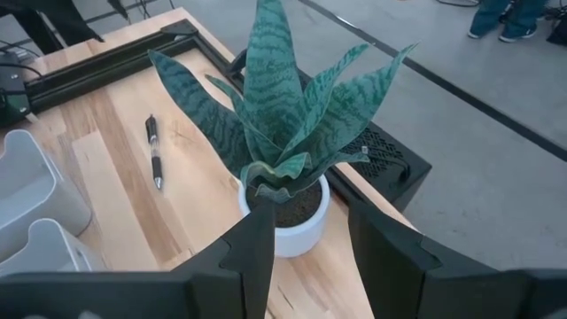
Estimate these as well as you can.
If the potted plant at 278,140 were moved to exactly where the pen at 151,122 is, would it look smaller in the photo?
yes

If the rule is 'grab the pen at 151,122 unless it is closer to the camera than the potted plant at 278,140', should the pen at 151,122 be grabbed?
yes

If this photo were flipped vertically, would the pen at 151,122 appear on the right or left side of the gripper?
left

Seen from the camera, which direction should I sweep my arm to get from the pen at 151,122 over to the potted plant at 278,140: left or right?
right

